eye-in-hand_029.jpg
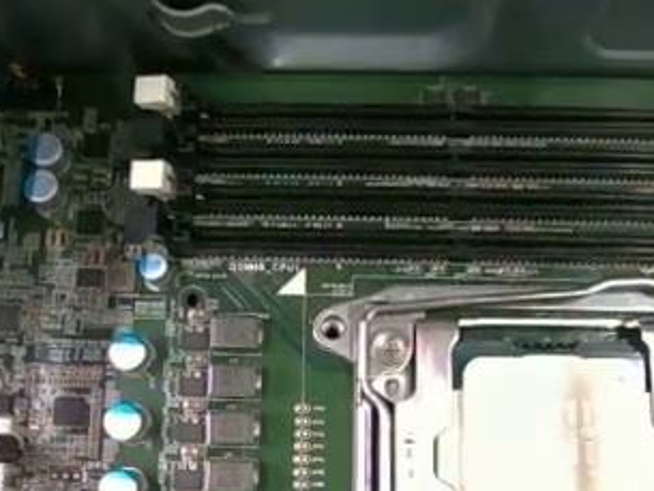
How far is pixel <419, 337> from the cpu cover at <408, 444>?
Roughly 0.023 metres.
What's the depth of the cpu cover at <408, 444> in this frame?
Maybe 0.179 metres.
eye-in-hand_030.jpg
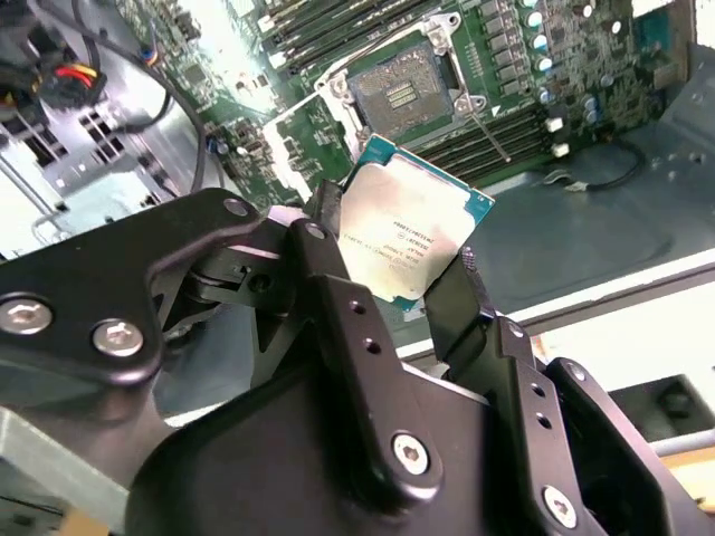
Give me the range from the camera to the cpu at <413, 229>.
About 0.147 metres from the camera.
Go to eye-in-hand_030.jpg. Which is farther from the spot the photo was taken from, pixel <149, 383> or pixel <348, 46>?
Pixel <348, 46> is the farther one.
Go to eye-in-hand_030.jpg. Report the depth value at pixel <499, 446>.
It's about 0.082 metres away.
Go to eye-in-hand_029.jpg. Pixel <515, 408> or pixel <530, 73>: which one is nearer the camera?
Pixel <515, 408>, it seems.
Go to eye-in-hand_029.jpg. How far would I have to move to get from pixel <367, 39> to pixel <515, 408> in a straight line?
~0.091 metres
